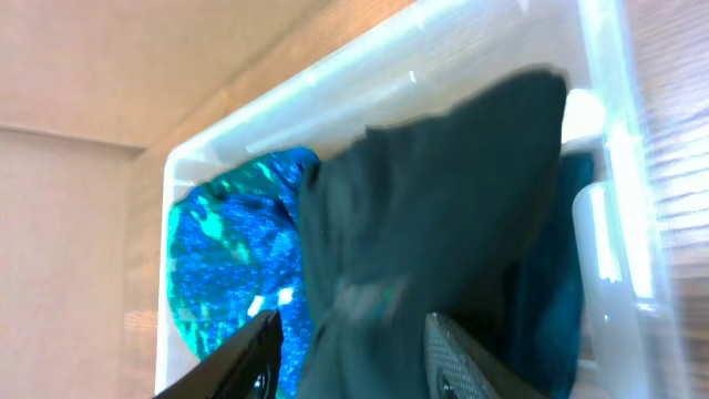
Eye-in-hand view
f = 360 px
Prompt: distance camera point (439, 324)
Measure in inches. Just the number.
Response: 3.4

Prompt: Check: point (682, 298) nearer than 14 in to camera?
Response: yes

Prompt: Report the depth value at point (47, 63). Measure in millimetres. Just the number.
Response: 532

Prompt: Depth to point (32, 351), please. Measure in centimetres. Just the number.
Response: 72.5

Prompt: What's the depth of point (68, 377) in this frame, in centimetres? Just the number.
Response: 75.6

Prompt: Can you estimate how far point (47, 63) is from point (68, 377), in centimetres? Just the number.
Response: 64.0

